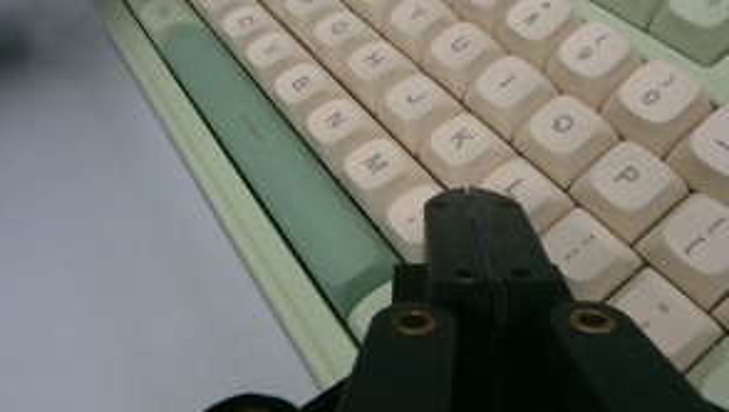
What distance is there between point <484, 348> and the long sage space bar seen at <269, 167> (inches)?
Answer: 3.3
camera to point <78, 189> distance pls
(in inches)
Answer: 7.8
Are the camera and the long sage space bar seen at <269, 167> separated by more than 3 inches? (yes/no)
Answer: yes
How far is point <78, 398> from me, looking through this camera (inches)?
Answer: 6.1
